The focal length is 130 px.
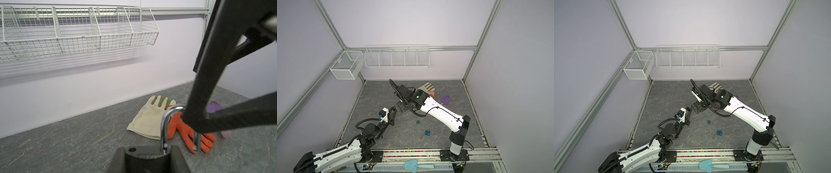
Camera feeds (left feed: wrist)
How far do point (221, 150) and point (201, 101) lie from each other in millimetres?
409

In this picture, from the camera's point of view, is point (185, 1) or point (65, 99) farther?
point (185, 1)

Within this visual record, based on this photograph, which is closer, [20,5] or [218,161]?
[218,161]

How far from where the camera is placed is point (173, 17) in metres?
0.69

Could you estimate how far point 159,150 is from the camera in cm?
9.6

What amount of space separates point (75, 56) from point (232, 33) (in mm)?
604

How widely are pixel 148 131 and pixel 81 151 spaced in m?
0.21

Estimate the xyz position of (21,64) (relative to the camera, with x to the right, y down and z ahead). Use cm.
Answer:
(-41.8, -7.6, 49.8)

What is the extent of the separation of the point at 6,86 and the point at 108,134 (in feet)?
1.30

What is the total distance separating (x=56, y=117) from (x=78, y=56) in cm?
25.6

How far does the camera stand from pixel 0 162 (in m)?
0.42

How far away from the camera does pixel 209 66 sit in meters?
0.06

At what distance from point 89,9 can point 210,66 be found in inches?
21.80

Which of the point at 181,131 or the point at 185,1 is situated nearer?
the point at 181,131

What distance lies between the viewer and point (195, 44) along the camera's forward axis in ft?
2.67

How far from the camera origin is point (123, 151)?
0.291ft

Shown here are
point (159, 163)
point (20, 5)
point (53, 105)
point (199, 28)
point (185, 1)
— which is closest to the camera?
point (159, 163)

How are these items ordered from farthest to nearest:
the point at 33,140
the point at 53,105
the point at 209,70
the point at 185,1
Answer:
the point at 185,1 → the point at 53,105 → the point at 33,140 → the point at 209,70

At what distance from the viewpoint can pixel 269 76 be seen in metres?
0.56

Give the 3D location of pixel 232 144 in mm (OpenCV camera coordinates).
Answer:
(283, 161, 398)

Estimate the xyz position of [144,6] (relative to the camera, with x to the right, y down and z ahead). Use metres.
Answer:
(0.026, -0.339, 0.590)

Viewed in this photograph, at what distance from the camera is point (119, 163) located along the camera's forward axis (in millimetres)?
79

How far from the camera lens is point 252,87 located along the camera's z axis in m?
0.62
